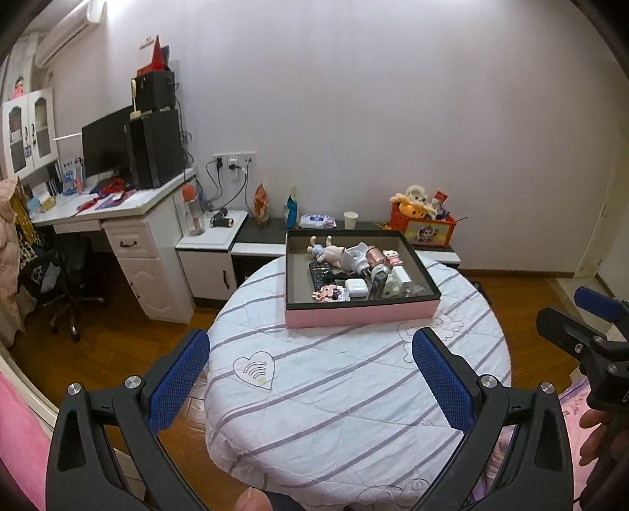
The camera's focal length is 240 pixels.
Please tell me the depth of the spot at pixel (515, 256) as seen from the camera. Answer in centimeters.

roughly 154.5 cm

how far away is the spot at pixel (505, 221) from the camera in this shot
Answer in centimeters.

roughly 137.4 cm

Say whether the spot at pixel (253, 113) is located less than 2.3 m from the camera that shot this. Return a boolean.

true

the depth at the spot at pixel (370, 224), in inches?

roughly 54.7 in

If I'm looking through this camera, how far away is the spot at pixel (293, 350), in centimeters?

roughly 36.5 cm

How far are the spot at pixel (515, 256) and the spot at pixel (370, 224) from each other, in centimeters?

roughly 139.6 cm

